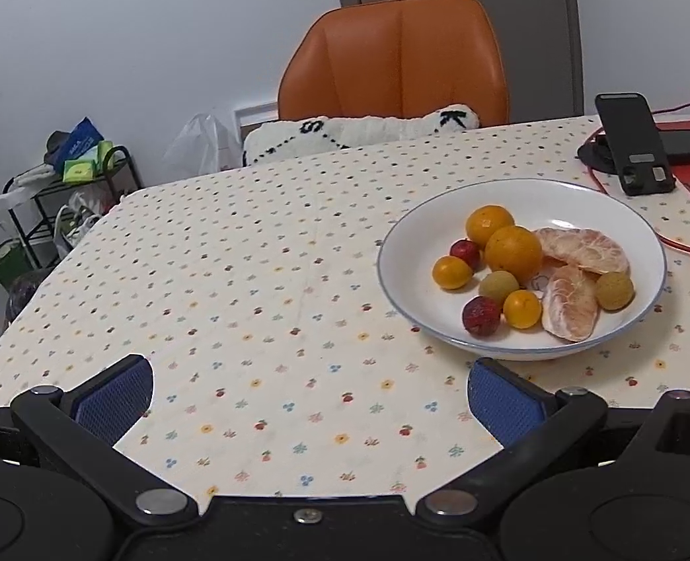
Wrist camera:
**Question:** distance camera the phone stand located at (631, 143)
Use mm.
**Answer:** 425

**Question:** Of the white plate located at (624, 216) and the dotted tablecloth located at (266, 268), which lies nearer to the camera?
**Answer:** white plate

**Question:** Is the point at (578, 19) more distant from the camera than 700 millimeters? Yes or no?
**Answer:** Yes

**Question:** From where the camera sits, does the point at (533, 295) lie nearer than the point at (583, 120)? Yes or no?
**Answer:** Yes

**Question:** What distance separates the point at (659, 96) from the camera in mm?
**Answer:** 1121

